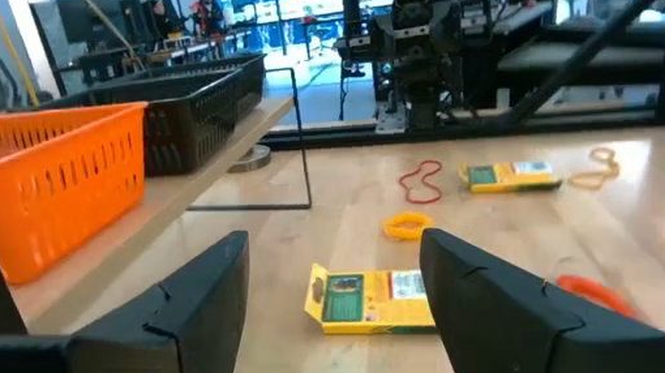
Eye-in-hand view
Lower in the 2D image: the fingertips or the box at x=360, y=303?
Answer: In the 2D image, the box at x=360, y=303 appears lower than the fingertips.
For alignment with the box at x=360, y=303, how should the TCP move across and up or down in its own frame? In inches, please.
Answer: It's 1.8 inches right and 6.5 inches down.
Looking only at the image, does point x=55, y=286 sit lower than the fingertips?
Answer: Yes.
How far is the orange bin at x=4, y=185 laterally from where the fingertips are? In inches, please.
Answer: Maybe 4.8 inches left.
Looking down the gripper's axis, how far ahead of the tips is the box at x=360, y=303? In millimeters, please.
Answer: I'd say 193 millimeters.
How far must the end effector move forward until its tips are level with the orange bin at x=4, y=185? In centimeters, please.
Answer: Close to 5.2 centimeters.
